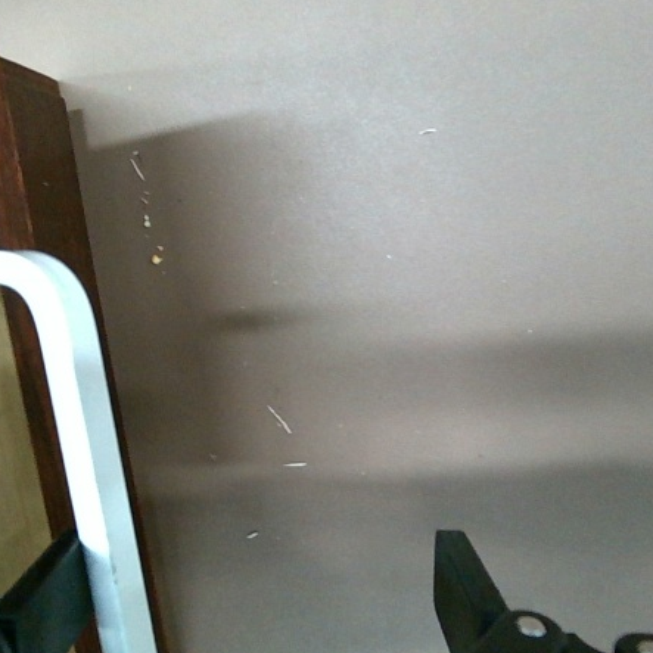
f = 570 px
Prompt: i need the depth for the white handle
Use centimeters. Answer in JSON.
Response: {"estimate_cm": 13}

Prompt: What left/right and up/down correction puts the white handle dead ahead of the jaws in centimeters? Answer in JSON. Count left and up as positive.
Response: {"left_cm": 5, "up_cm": 7}

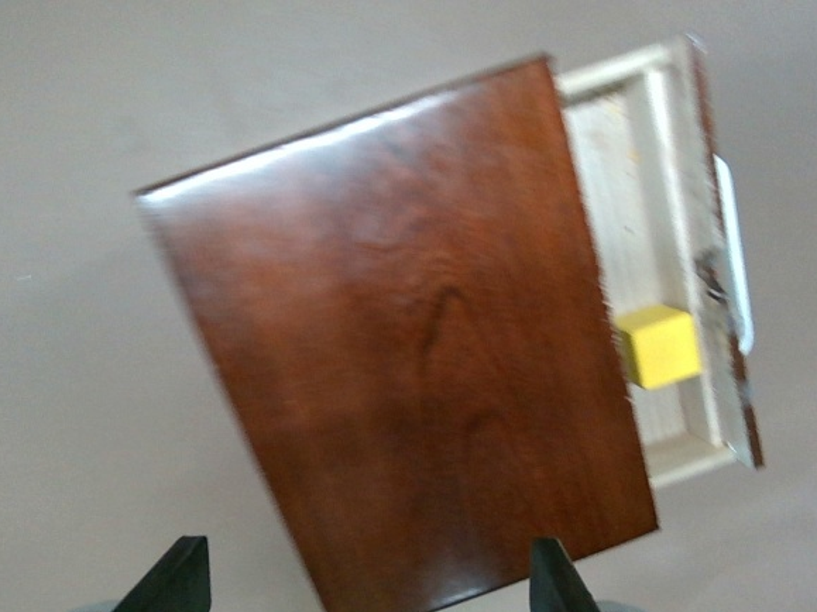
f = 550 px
Prompt: i need the depth for the block at pixel column 659, row 341
Use centimeters. Answer in JSON.
Response: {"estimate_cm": 42}

Prompt: What left/right and up/down correction puts the block at pixel column 659, row 341 dead ahead of the jaws in centimeters? Answer in JSON. Positive means left and up.
Response: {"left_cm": -21, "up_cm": 4}

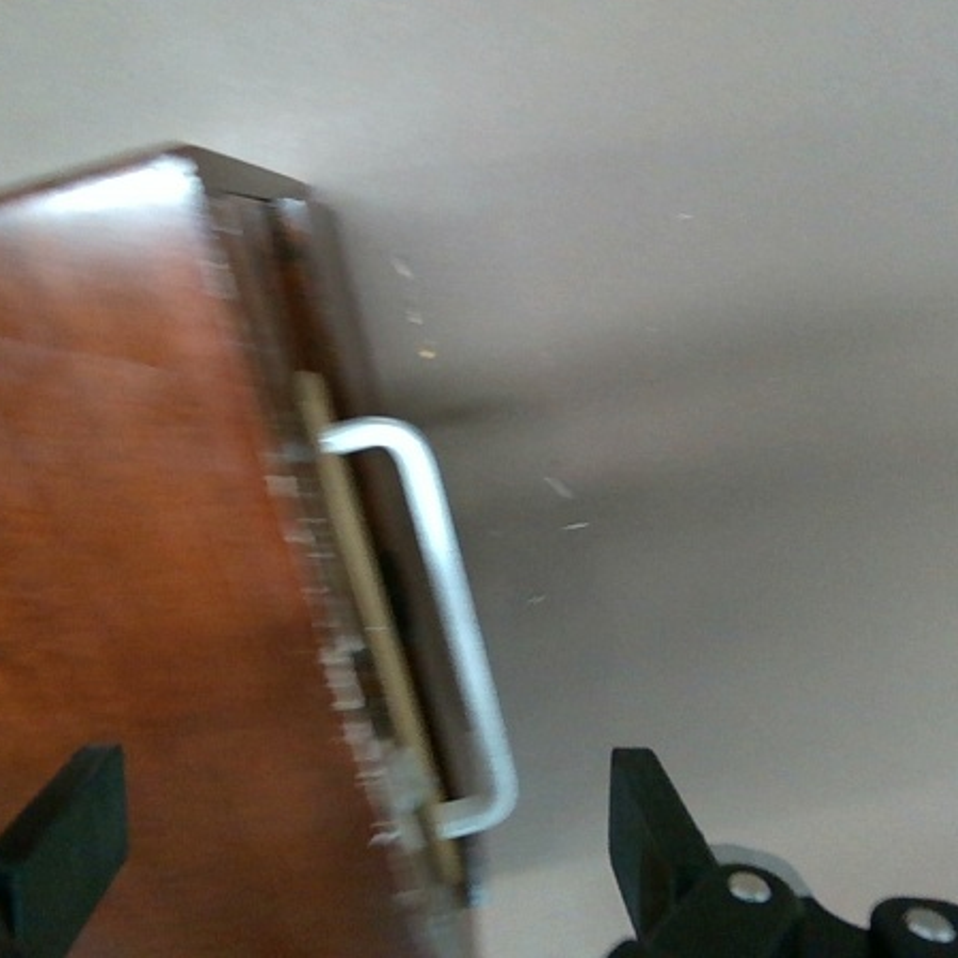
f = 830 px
Prompt: i need the depth for the handle
Use centimeters. Answer in JSON.
Response: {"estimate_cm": 32}

Prompt: What left/right and up/down correction puts the handle dead ahead of the jaws in centimeters? Answer in JSON. Count left and up as positive.
Response: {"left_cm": -3, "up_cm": -9}

